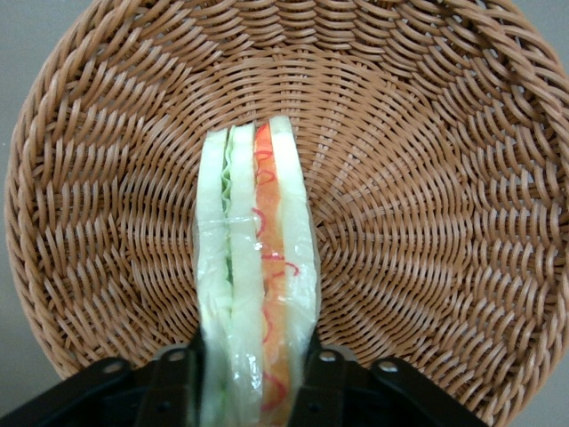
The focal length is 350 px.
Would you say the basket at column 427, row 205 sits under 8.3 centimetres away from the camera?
nope
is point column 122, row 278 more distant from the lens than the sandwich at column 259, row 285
yep
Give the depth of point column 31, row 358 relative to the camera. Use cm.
25.0 centimetres
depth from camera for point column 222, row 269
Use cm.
13.8 centimetres
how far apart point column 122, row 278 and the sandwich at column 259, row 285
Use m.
0.127 metres
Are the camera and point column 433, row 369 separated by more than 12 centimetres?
yep
